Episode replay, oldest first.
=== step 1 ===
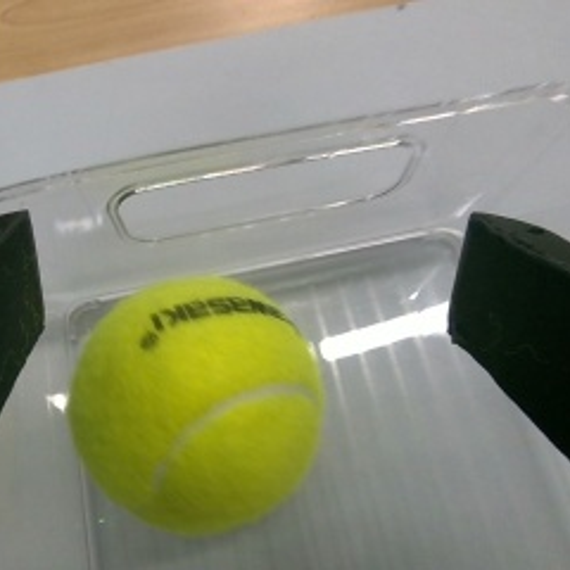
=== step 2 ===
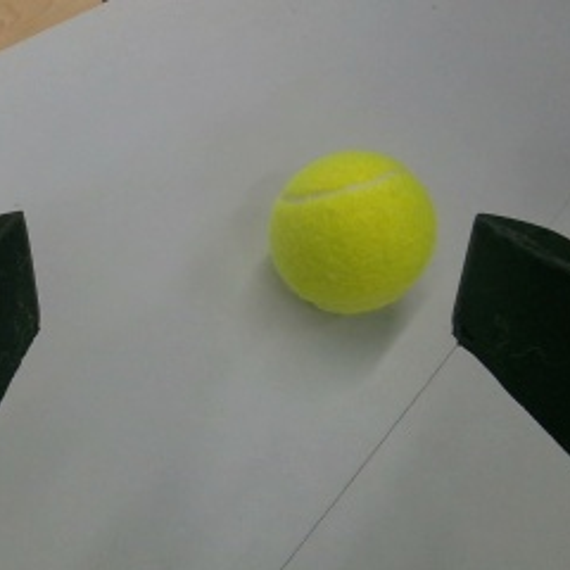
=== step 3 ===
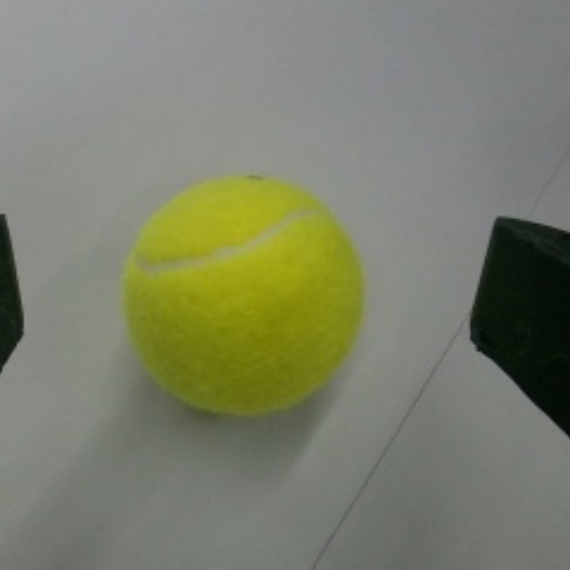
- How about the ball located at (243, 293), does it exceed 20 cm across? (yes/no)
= no
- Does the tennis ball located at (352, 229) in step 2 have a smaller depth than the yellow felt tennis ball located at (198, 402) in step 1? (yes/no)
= no
